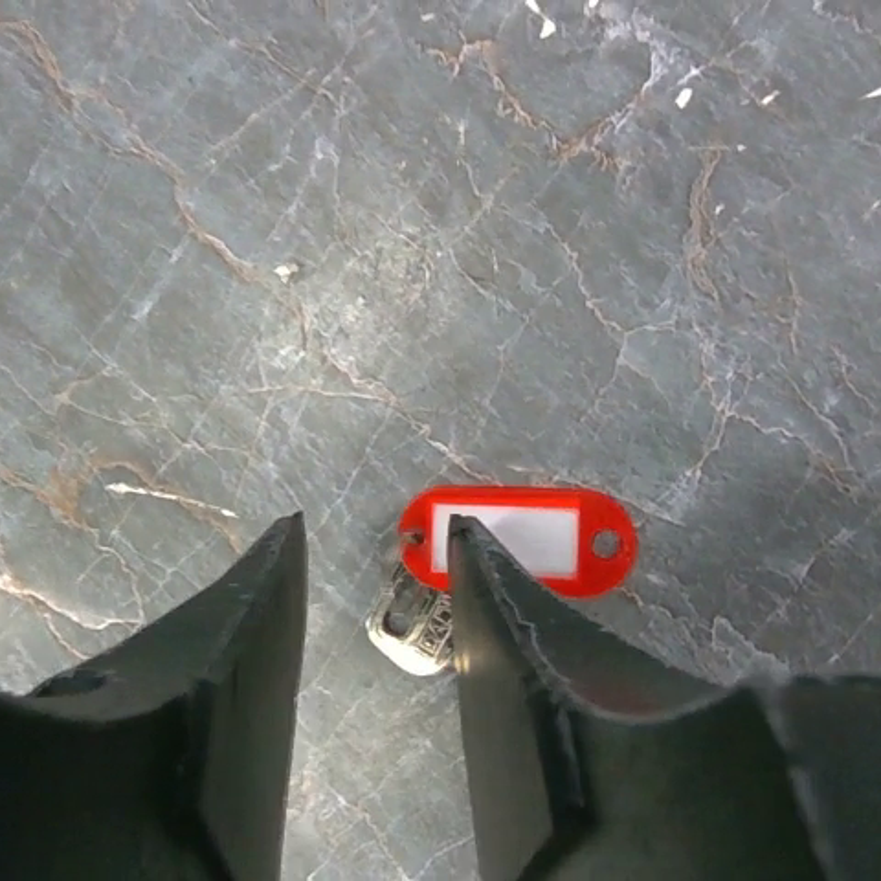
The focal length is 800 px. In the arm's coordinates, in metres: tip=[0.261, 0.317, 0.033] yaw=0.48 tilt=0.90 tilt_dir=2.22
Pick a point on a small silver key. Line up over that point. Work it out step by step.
Small silver key: pixel (413, 610)
Where the gripper would land: (399, 520)
Gap right in the image ~ 0.003 m
Gap up in the image ~ -0.021 m
Image right, in the arm's axes = (cos(yaw), sin(yaw)) = (cos(0.48), sin(0.48)) = (0.887, 0.462)
Image up, in the arm's axes = (-sin(yaw), cos(yaw)) = (-0.462, 0.887)
Move = gap right * image right + gap up * image up = 0.003 * (0.887, 0.462) + (-0.021) * (-0.462, 0.887) = (0.012, -0.017) m
Target = tip + move = (0.261, 0.317) + (0.012, -0.017) = (0.273, 0.300) m
Length of the move = sqrt(0.012**2 + (-0.017)**2) = 0.021 m
Lined up before moving (within 0.02 m)? 0.021 >= 0.02, so no
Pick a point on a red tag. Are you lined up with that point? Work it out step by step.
Red tag: pixel (564, 527)
Where the gripper would land: (399, 520)
Gap right in the image ~ 0.034 m
Gap up in the image ~ -0.001 m
Image right, in the arm's axes = (cos(yaw), sin(yaw)) = (cos(0.48), sin(0.48)) = (0.887, 0.462)
Image up, in the arm's axes = (-sin(yaw), cos(yaw)) = (-0.462, 0.887)
Move = gap right * image right + gap up * image up = 0.034 * (0.887, 0.462) + (-0.001) * (-0.462, 0.887) = (0.031, 0.015) m
Target = tip + move = (0.261, 0.317) + (0.031, 0.015) = (0.292, 0.332) m
Length of the move = sqrt(0.031**2 + 0.015**2) = 0.034 m
Lined up (within 0.02 m)? 0.034 >= 0.02, so no
